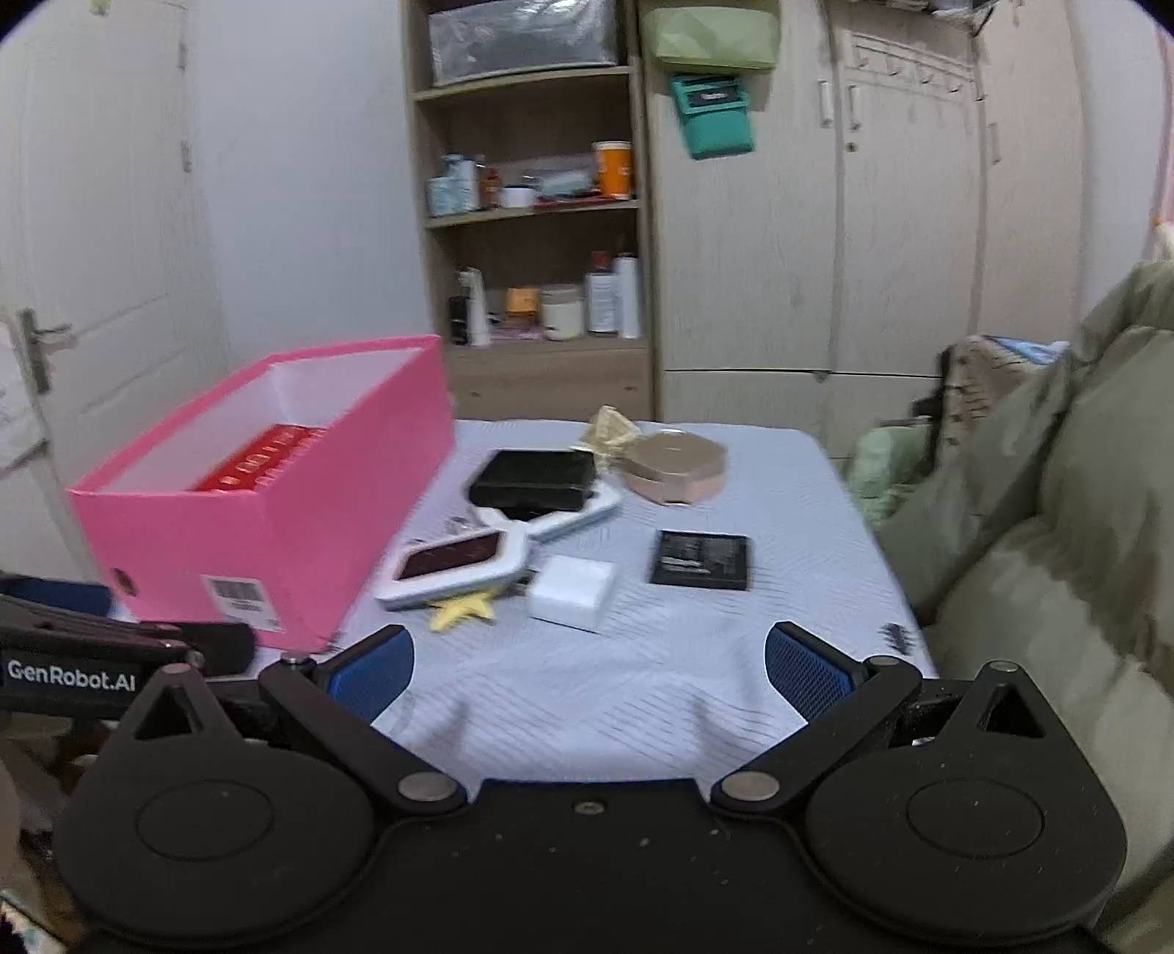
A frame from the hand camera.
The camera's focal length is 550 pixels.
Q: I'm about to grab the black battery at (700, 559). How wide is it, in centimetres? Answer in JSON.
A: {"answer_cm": 6.4}
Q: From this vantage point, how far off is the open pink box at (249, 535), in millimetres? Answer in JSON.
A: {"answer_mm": 245}
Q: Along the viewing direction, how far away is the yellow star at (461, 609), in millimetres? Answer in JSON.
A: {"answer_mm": 313}
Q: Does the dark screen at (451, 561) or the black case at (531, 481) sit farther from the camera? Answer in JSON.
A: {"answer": "black case"}
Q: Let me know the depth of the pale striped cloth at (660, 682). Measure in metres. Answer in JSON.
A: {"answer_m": 0.274}
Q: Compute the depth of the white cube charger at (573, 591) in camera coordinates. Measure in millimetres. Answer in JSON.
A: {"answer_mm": 307}
